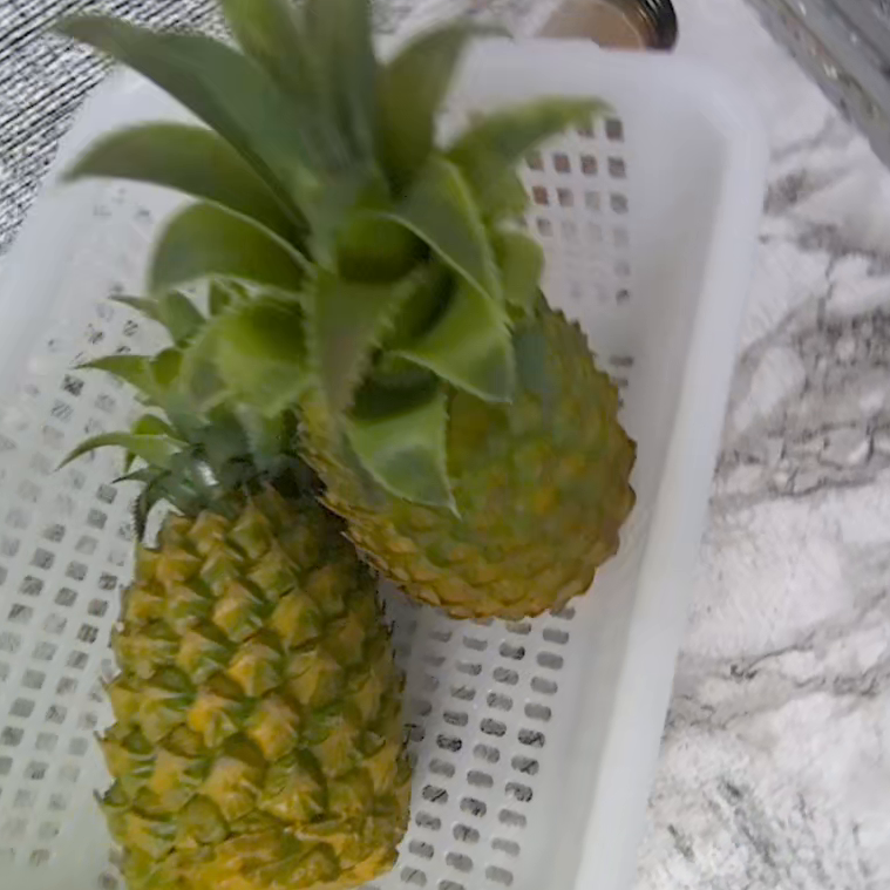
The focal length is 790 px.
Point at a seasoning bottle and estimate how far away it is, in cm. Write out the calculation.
Position in the image: (627, 17)
Endpoints: (559, 4), (673, 8)
Span in pixels = sqrt((673 - 559)^2 + (8 - 4)^2) = 114 px
Physical span ≈ 5.2 cm
Distance from the camera = focal length * physical span / span in pixels = 790 * 5.2 / 114 = 36.0 cm
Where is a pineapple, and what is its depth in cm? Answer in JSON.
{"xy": [252, 749], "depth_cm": 22.8}
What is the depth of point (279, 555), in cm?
24.9
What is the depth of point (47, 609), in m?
0.302
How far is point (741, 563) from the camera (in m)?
0.310
